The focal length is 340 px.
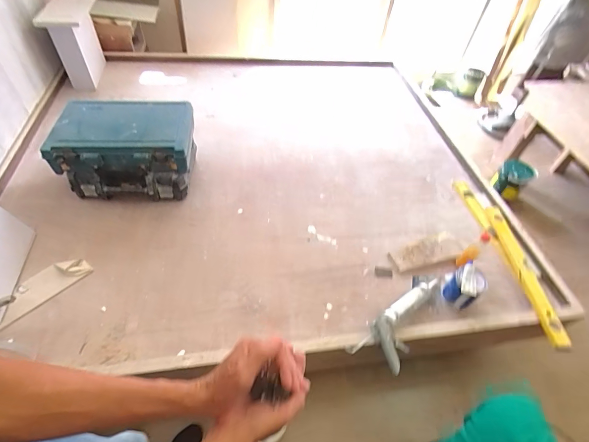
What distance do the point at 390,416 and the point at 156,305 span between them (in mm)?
950

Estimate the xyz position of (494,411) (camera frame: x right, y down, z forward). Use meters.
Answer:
(0.480, 0.457, 0.808)

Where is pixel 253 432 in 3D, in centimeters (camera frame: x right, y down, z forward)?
(-4.9, 25.1, 40.0)

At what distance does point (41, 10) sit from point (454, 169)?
2.229m

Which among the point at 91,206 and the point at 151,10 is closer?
the point at 91,206

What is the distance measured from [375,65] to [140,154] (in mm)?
1939

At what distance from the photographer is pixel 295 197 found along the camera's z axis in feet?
4.720

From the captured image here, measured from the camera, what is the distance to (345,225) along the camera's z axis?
135.5cm

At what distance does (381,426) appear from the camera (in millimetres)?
1252

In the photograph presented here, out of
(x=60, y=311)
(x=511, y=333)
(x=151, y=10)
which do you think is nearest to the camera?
(x=60, y=311)

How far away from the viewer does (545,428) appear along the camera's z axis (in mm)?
711

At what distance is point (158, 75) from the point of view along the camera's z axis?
2.107 m

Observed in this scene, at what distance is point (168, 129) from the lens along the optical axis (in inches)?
49.81

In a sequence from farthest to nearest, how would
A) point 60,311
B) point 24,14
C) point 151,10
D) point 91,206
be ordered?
point 151,10
point 24,14
point 91,206
point 60,311

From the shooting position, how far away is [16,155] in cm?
147.7

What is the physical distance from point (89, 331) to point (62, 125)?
2.537 ft

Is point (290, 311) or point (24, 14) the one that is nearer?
point (290, 311)

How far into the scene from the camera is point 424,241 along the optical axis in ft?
4.357

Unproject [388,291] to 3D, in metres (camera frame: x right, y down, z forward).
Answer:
(0.330, 0.245, 1.179)

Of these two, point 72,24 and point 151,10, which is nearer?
point 72,24

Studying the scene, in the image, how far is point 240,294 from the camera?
1119mm

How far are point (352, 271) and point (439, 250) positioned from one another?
362mm

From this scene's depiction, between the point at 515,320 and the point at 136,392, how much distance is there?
116.3cm
